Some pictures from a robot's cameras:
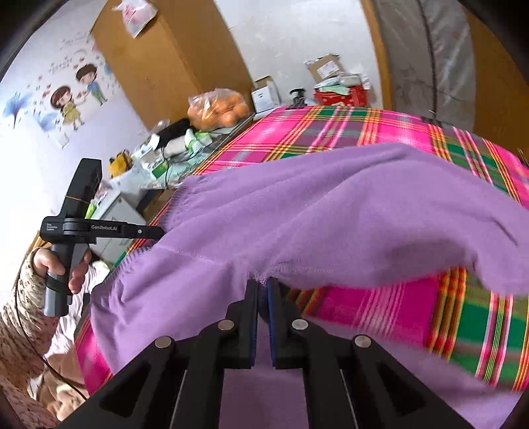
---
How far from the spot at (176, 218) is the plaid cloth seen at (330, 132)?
It's about 0.295 m.
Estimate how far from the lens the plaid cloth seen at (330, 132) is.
About 0.315 m.
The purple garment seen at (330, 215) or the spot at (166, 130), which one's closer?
The purple garment seen at (330, 215) is nearer.
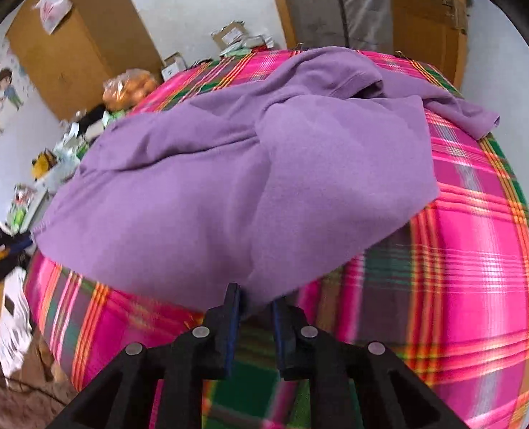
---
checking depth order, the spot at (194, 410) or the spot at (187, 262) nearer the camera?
The spot at (194, 410) is nearer.
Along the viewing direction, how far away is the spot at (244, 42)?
Its depth is about 1.044 m.
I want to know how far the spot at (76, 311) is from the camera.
I'd estimate 0.165 m.
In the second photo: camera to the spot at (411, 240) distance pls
0.131 m or so.
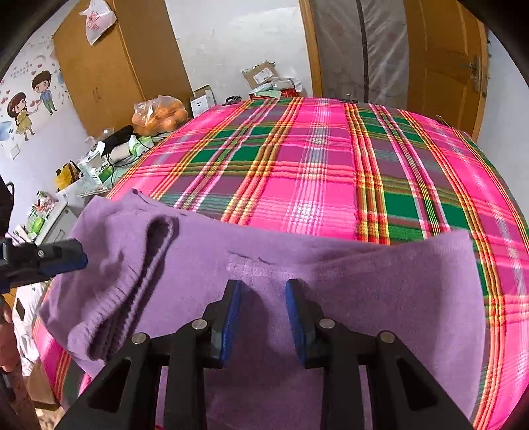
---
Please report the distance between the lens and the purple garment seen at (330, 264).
Roughly 0.123 m.
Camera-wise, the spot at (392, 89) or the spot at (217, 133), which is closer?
I'd say the spot at (217, 133).
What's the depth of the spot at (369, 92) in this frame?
That's 1.225 m.
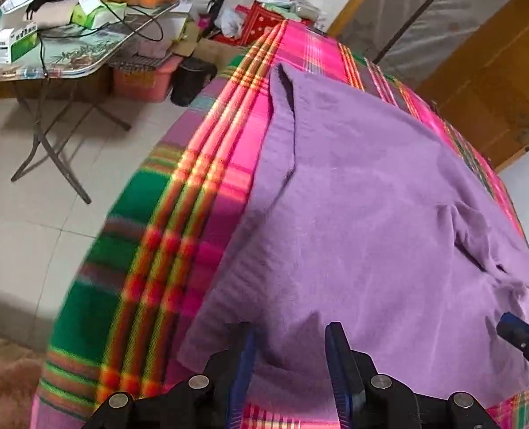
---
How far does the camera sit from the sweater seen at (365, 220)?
Approximately 0.189 m.
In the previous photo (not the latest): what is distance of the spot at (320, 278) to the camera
The camera is 0.120 m from the spot at (320, 278).
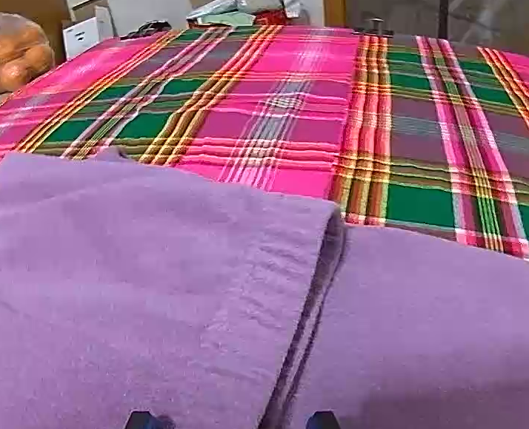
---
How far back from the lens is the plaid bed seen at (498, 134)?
0.295 m from the camera.
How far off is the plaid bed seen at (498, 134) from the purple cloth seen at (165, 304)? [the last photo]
I'd say 0.266 m.
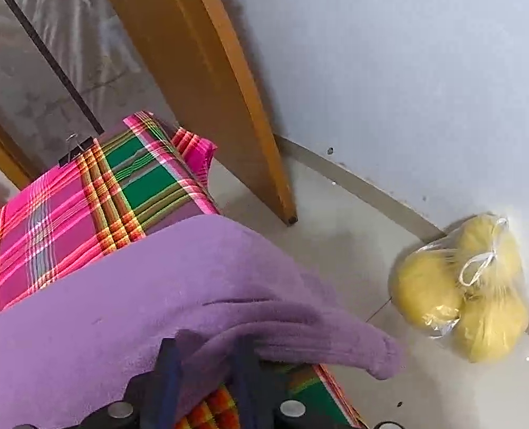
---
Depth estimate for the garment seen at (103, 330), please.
0.124 m from the camera.
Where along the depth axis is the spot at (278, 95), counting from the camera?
Depth: 1.133 m.
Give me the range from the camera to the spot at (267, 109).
Approximately 1.268 m.
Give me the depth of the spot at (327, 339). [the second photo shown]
Estimated at 0.068 m.
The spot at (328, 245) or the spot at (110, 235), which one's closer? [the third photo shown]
The spot at (328, 245) sits closer.
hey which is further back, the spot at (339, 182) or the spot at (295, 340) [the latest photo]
Farther: the spot at (339, 182)
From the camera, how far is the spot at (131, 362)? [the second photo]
The depth is 0.052 m.
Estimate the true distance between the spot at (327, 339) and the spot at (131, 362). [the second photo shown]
About 0.070 m.
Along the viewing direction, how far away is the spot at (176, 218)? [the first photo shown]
About 0.270 m.
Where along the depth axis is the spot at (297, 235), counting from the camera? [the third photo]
The camera is 0.146 m from the spot at (297, 235).
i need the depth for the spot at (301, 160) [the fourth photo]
Its depth is about 0.196 m.
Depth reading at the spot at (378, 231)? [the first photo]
Around 0.140 m.
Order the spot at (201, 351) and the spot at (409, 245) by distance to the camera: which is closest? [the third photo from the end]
Looks like the spot at (201, 351).
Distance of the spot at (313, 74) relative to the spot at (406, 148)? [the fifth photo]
That's roughly 0.151 m.
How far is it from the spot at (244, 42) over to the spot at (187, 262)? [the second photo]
Best guess: 1.422 m.
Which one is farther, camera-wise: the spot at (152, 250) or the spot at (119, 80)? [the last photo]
That's the spot at (119, 80).
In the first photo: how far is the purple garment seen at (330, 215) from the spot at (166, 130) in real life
approx 1.038 m
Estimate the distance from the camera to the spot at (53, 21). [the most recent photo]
Roughly 1.101 m from the viewpoint.
